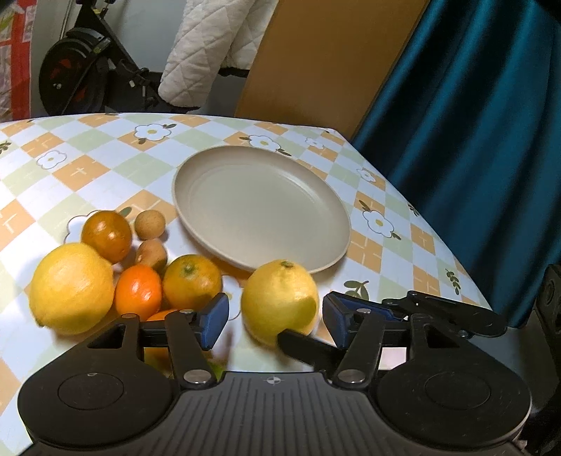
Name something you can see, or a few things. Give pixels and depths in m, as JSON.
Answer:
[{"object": "small tangerine", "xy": [139, 289], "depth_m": 0.151}, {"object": "checked tablecloth", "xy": [382, 225], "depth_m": 0.367}, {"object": "plate", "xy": [196, 207], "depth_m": 0.249}, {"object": "lemon", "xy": [279, 302], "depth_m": 0.155}]

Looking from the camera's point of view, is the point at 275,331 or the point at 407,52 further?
the point at 407,52

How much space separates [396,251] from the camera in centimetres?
33.3

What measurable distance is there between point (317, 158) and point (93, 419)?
45.3 centimetres

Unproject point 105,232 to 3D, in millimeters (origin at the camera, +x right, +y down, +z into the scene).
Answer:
(-121, -4, 160)

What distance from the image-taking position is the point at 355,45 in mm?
464

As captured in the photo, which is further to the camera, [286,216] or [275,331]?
[286,216]

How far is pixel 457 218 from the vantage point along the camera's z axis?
488 mm

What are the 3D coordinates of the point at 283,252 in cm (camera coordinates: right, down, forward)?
(0.9, 1.4, 25.4)

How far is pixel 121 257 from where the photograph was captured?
172mm

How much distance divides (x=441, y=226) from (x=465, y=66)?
38.1 centimetres

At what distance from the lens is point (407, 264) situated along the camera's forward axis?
323 millimetres

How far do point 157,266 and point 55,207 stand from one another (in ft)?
0.457

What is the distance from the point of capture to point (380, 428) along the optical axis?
0.129ft

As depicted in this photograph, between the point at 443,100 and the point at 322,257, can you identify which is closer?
the point at 322,257

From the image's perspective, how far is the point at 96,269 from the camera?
0.438 ft

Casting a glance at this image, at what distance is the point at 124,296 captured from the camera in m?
0.146

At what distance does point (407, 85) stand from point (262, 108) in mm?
368
